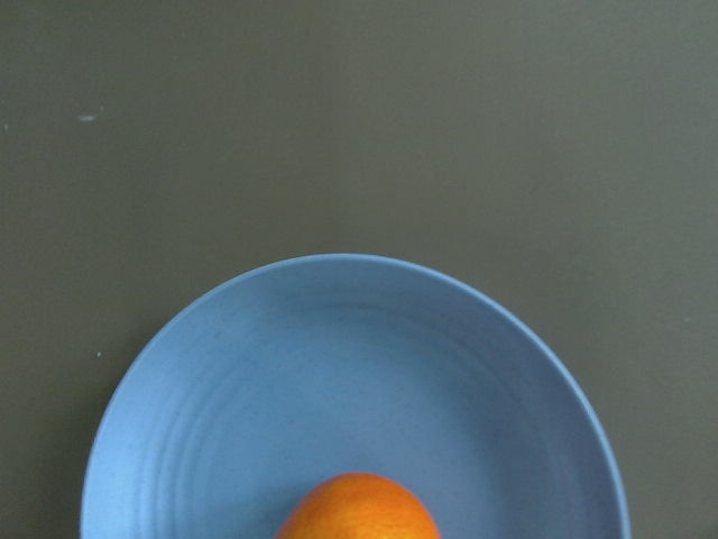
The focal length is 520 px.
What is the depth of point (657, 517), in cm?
21.8
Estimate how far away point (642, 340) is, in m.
0.23
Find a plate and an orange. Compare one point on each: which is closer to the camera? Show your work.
Plate: at (338, 372), depth ≈ 24.6 cm
Orange: at (357, 511), depth ≈ 20.2 cm
Comparison: 20.2 < 24.6
Closer to the camera: orange
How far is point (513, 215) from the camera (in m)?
0.24
